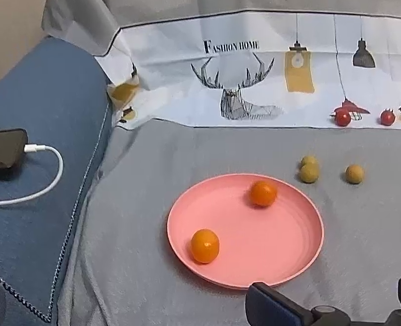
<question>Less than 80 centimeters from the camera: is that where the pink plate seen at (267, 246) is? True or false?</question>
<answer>True.</answer>
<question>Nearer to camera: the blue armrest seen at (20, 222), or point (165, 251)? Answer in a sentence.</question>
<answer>The blue armrest seen at (20, 222) is the nearer one.</answer>
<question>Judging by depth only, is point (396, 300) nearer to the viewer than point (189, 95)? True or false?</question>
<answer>True.</answer>
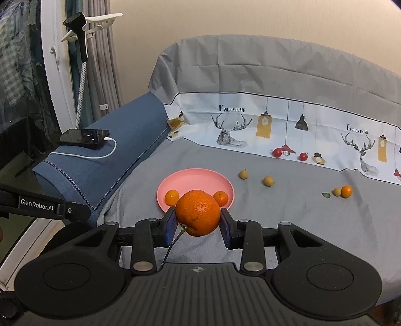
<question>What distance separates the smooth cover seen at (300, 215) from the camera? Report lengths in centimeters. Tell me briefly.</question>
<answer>Depth: 42.2 centimeters.</answer>
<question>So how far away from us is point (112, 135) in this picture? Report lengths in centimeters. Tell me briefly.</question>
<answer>Around 50.3 centimeters.</answer>
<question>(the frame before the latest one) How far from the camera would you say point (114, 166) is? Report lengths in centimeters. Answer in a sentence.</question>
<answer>The camera is 59.0 centimeters from point (114, 166).</answer>
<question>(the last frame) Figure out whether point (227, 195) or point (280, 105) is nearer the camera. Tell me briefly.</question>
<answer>Point (227, 195).</answer>
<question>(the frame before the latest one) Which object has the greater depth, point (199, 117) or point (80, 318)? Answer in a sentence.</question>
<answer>I think point (199, 117).</answer>
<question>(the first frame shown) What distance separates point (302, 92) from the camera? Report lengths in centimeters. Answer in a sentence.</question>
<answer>I'd estimate 77.2 centimeters.</answer>
